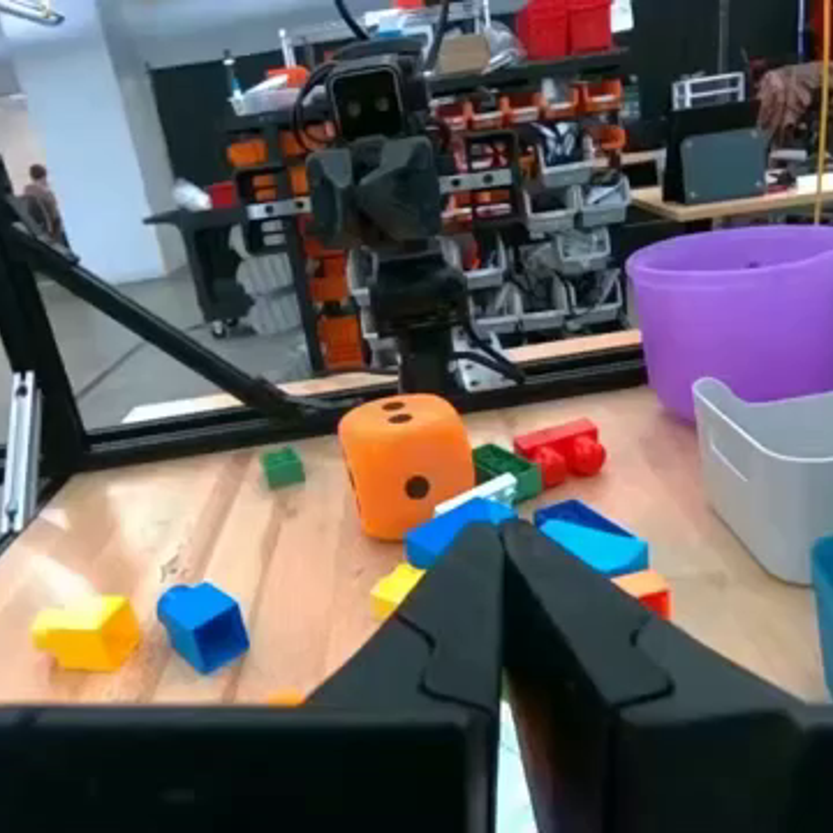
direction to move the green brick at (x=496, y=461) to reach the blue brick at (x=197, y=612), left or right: left
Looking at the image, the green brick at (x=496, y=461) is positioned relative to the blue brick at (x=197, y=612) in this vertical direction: up.
